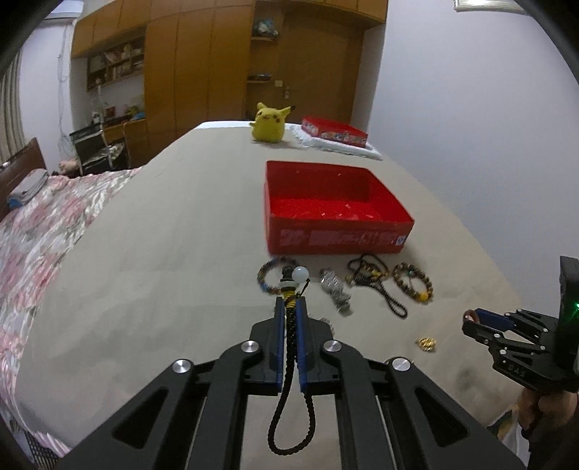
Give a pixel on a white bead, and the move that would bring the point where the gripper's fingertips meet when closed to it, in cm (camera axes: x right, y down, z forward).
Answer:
(301, 274), offset (0.8, -1.7, 0.7)

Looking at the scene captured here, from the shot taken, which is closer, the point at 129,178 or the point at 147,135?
the point at 129,178

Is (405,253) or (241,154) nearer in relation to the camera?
(405,253)

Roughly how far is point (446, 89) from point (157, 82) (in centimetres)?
255.3

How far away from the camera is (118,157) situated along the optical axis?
172.0cm

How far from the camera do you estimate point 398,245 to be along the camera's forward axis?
0.36 m

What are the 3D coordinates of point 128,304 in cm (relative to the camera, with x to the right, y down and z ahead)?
(-21.8, 7.9, 23.4)

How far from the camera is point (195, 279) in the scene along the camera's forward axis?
286mm

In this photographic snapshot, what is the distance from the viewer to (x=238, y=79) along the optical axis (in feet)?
5.45

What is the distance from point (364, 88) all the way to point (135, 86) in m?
2.95

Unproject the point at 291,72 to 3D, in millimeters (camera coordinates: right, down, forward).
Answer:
(19, -2129, 2106)

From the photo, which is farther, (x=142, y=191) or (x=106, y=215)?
(x=142, y=191)

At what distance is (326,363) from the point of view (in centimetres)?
7.0

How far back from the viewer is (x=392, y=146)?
1708 millimetres

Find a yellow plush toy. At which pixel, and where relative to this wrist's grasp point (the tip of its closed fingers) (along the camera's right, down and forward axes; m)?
[268, 123], offset (-0.080, -0.493, 0.607)

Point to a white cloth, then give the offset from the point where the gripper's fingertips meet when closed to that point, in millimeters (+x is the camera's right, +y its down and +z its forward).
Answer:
[325, 144], offset (140, -431, 665)

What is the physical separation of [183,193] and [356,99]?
2770mm

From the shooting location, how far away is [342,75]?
215.8 centimetres

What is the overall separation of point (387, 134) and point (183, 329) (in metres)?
2.19

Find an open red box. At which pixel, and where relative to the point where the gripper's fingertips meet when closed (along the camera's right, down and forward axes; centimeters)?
(337, 208), offset (10.2, -11.6, 33.8)

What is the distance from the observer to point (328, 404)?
0.18 metres

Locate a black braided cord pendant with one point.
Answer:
[291,347]
